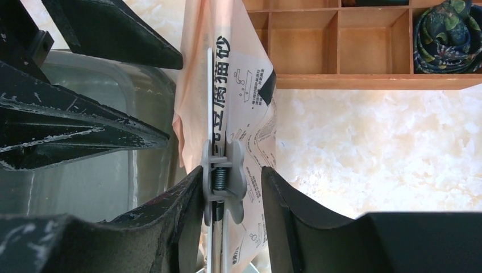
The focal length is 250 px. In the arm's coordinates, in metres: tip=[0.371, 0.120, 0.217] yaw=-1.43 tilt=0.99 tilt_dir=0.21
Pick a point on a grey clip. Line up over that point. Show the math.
Grey clip: pixel (231, 161)
Spot straight below the gripper: (234, 171)
Error right in the image ≈ 0.000 m
Error up in the image ≈ 0.006 m
Image right, in the arm's axes = (cos(yaw), sin(yaw)) = (cos(-1.43), sin(-1.43)) = (0.140, -0.990)
Image up, in the arm's axes = (-sin(yaw), cos(yaw)) = (0.990, 0.140)
Move = error right × image right + error up × image up = 0.000 × (0.140, -0.990) + 0.006 × (0.990, 0.140) = (0.006, 0.001) m
New position = tip + move = (0.371, 0.120) + (0.006, 0.001) = (0.377, 0.121) m
Length of the move = √(0.006² + 0.001²) = 0.006 m
Already lined up (within 0.02 m)? 0.006 < 0.02, so yes
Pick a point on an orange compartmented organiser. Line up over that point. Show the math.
Orange compartmented organiser: pixel (302, 25)
Spot straight below the gripper: (234, 171)
Error right in the image ≈ 0.071 m
Error up in the image ≈ 0.199 m
Image right, in the arm's axes = (cos(yaw), sin(yaw)) = (cos(-1.43), sin(-1.43)) = (0.140, -0.990)
Image up, in the arm's axes = (-sin(yaw), cos(yaw)) = (0.990, 0.140)
Move = error right × image right + error up × image up = 0.071 × (0.140, -0.990) + 0.199 × (0.990, 0.140) = (0.207, -0.042) m
New position = tip + move = (0.371, 0.120) + (0.207, -0.042) = (0.578, 0.078) m
Length of the move = √(0.207² + (-0.042)²) = 0.211 m
Already lined up (within 0.02 m)? 0.211 ≥ 0.02, so no
